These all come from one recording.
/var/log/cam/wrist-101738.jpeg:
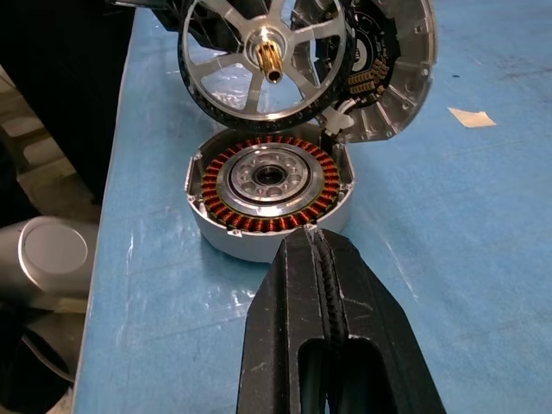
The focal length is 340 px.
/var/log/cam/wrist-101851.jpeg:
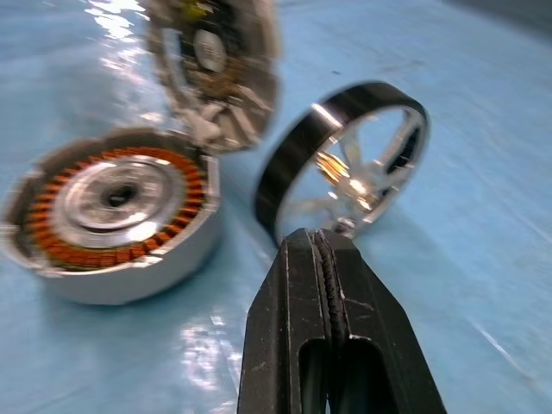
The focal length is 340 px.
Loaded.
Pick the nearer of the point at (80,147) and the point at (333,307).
point at (333,307)
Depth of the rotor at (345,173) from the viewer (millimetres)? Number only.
166
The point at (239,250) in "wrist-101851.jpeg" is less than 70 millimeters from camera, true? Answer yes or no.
no
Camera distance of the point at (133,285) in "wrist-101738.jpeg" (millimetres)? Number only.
186
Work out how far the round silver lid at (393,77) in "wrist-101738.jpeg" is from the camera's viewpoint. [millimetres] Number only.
159
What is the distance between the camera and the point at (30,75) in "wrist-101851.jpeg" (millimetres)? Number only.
301
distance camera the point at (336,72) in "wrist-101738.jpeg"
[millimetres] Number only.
172
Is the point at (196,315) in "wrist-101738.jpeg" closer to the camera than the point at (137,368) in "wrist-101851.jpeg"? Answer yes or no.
no
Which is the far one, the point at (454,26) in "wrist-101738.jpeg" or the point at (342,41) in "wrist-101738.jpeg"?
point at (454,26) in "wrist-101738.jpeg"
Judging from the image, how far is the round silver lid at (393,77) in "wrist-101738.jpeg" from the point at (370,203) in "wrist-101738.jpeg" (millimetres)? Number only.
81
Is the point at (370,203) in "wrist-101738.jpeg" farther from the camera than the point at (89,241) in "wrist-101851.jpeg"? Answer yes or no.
yes
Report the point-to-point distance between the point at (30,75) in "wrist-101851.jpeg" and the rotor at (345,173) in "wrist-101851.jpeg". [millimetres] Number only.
302
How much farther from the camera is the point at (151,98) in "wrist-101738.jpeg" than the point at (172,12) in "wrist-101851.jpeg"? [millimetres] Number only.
163
